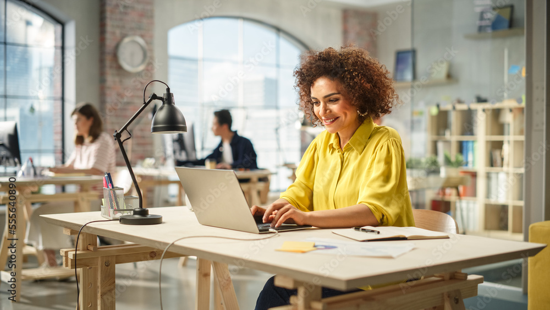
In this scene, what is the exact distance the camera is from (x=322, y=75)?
1953mm

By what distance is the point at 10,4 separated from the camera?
601 centimetres

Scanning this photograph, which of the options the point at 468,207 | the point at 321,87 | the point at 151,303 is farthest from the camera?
the point at 468,207

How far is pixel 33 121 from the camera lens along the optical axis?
626cm

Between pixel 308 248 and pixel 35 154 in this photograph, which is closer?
pixel 308 248

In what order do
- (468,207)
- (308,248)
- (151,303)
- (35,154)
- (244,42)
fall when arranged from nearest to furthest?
(308,248), (151,303), (468,207), (35,154), (244,42)

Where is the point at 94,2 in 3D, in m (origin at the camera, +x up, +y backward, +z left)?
(1.93, -6.46, 2.28)

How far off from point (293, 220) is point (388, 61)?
7.95m

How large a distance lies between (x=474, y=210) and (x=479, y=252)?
2.78 m

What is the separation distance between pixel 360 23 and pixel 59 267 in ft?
22.3

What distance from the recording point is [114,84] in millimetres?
6414

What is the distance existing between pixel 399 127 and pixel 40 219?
6.47 metres

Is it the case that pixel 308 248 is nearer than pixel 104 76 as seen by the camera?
Yes

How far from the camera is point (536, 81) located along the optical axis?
3.24m

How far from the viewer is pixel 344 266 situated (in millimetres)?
1098

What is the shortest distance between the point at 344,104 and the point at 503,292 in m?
2.16

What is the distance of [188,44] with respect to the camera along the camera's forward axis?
299 inches

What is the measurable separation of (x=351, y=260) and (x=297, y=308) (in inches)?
6.4

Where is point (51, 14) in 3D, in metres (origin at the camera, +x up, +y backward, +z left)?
(1.75, -6.32, 2.77)

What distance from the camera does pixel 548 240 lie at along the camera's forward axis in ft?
8.30

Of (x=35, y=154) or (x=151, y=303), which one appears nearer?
(x=151, y=303)

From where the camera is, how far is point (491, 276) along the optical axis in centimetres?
357

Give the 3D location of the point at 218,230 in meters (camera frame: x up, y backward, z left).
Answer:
(-0.24, -1.58, 0.18)
